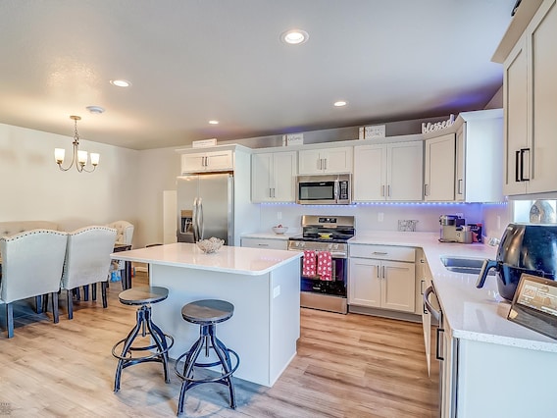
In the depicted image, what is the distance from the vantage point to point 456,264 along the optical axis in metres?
2.57

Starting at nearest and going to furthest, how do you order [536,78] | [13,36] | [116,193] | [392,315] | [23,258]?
[536,78], [13,36], [23,258], [392,315], [116,193]

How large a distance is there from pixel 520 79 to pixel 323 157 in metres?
2.84

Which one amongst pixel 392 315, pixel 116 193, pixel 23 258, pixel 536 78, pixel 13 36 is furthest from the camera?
pixel 116 193

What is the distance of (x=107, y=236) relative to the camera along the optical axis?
3.70m

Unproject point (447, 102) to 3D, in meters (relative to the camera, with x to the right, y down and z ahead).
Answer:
(1.80, -1.14, 3.33)

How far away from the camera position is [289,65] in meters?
2.39

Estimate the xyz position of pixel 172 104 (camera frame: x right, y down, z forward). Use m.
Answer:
(-1.16, -1.14, 3.27)

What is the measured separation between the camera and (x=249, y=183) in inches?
184

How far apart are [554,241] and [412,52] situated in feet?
5.24

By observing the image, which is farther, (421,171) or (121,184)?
(121,184)

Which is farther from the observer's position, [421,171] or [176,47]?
[421,171]

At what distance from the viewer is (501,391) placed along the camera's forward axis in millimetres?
1079

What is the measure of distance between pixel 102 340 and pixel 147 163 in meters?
3.92

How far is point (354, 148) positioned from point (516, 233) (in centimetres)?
281

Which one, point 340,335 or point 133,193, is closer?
point 340,335

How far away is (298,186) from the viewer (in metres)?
4.34

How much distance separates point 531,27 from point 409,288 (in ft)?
9.04

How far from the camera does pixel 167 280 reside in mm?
2577

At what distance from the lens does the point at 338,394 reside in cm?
215

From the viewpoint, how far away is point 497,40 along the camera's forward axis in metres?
2.07

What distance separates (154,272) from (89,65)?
1746 millimetres

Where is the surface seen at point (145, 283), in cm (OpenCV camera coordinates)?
(-225, 125, 506)
